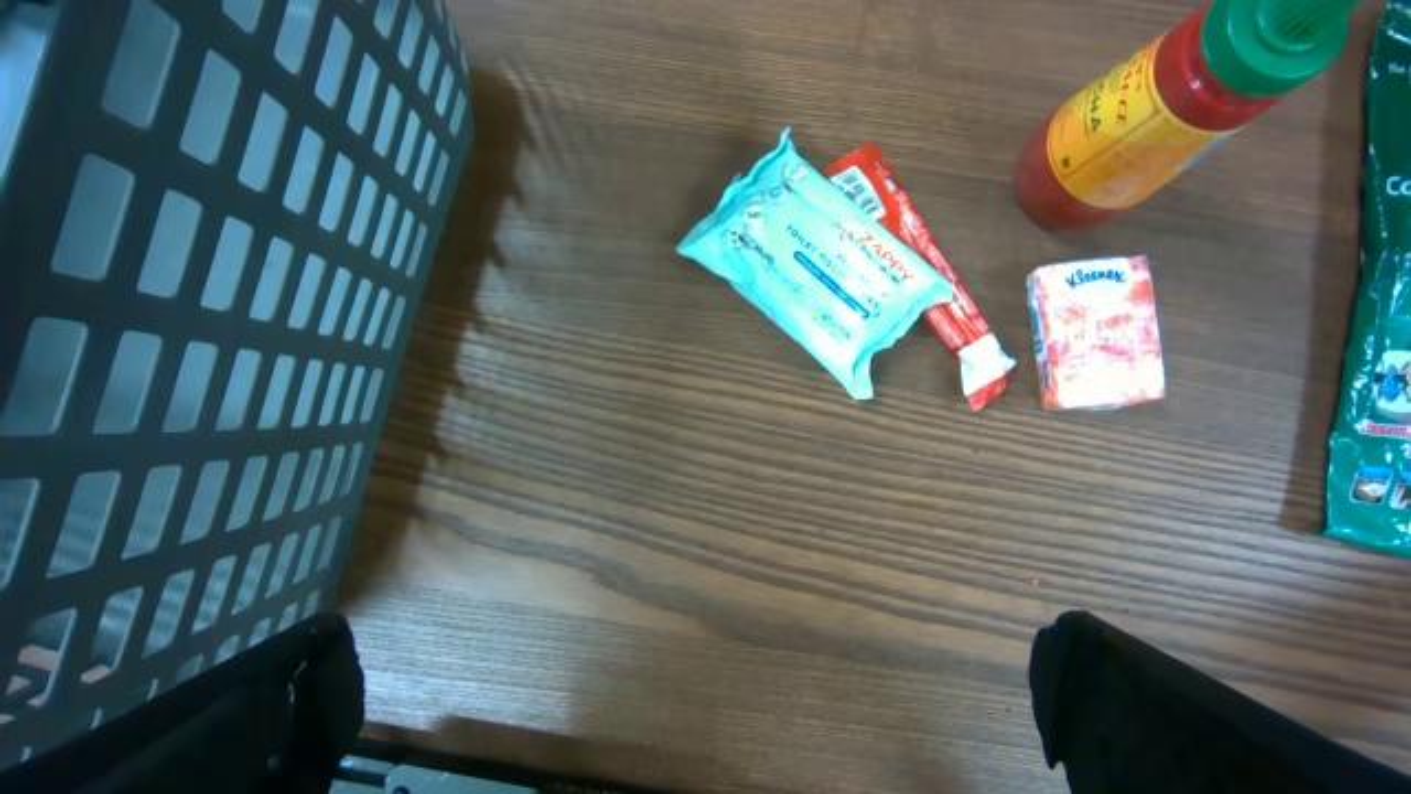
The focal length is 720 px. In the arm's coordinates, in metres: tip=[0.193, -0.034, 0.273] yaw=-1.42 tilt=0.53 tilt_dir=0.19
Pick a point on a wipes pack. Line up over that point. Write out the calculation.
Wipes pack: at (785, 241)
Where the gripper would land: (714, 500)
Error right in the picture ≈ 0.034 m
Error up in the picture ≈ 0.131 m
Picture right, in the arm's axes = (cos(yaw), sin(yaw)) = (cos(-1.42), sin(-1.42)) = (0.150, -0.989)
Picture up, in the arm's axes = (-sin(yaw), cos(yaw)) = (0.989, 0.150)
Move = error right × picture right + error up × picture up = 0.034 × (0.150, -0.989) + 0.131 × (0.989, 0.150) = (0.135, -0.014) m
New position = tip + move = (0.193, -0.034) + (0.135, -0.014) = (0.328, -0.048) m
Length of the move = √(0.135² + (-0.014)²) = 0.136 m
Lined up to begin with (within 0.02 m)? 0.136 ≥ 0.02, so no
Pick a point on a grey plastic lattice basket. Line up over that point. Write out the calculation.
Grey plastic lattice basket: at (237, 133)
Where the gripper would land: (714, 500)
Error right in the picture ≈ -0.129 m
Error up in the picture ≈ 0.110 m
Picture right, in the arm's axes = (cos(yaw), sin(yaw)) = (cos(-1.42), sin(-1.42)) = (0.150, -0.989)
Picture up, in the arm's axes = (-sin(yaw), cos(yaw)) = (0.989, 0.150)
Move = error right × picture right + error up × picture up = -0.129 × (0.150, -0.989) + 0.110 × (0.989, 0.150) = (0.089, 0.144) m
New position = tip + move = (0.193, -0.034) + (0.089, 0.144) = (0.282, 0.110) m
Length of the move = √(0.089² + 0.144²) = 0.169 m
Lined up to begin with (within 0.02 m)? 0.169 ≥ 0.02, so no
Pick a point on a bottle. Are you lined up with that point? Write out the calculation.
Bottle: at (1143, 122)
Where the gripper would land: (714, 500)
Error right in the picture ≈ 0.168 m
Error up in the picture ≈ 0.159 m
Picture right, in the arm's axes = (cos(yaw), sin(yaw)) = (cos(-1.42), sin(-1.42)) = (0.150, -0.989)
Picture up, in the arm's axes = (-sin(yaw), cos(yaw)) = (0.989, 0.150)
Move = error right × picture right + error up × picture up = 0.168 × (0.150, -0.989) + 0.159 × (0.989, 0.150) = (0.182, -0.142) m
New position = tip + move = (0.193, -0.034) + (0.182, -0.142) = (0.375, -0.176) m
Length of the move = √(0.182² + (-0.142)²) = 0.231 m
Lined up (within 0.02 m)? 0.231 ≥ 0.02, so no
